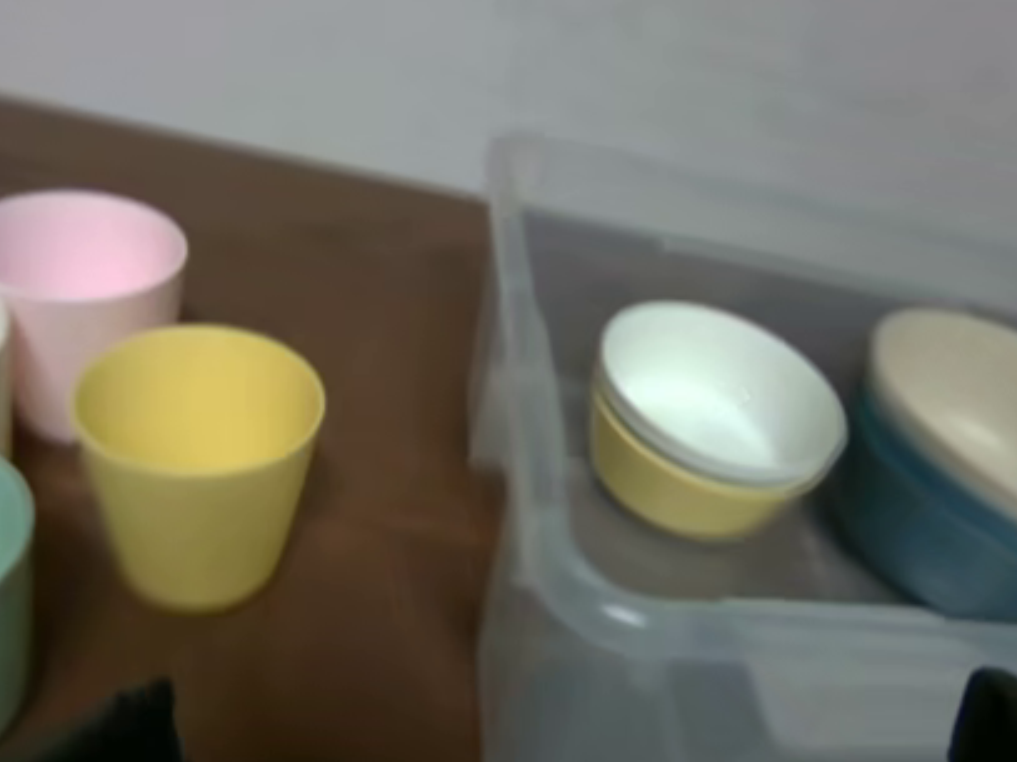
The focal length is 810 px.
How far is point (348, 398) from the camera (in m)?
0.411
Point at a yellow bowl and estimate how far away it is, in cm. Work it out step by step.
Location: (703, 510)
Edges: (590, 442), (770, 516)
Size in pixels = sqrt((770 - 590)^2 + (516 - 442)^2) = 195 px
Physical size ≈ 9.0 cm
Depth = focal length * physical size / size in pixels = 810 * 9.0 / 195 = 37.4 cm
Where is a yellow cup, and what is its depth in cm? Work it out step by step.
Location: (198, 400)
Edges: (143, 595), (221, 329)
Size in pixels = sqrt((221 - 143)^2 + (595 - 329)^2) = 277 px
Physical size ≈ 10.0 cm
Depth = focal length * physical size / size in pixels = 810 * 10.0 / 277 = 29.2 cm
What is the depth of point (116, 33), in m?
0.523
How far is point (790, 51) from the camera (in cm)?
56.2
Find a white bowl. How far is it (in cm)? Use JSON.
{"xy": [713, 390], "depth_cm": 43.1}
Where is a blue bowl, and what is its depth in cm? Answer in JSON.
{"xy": [958, 555], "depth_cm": 35.2}
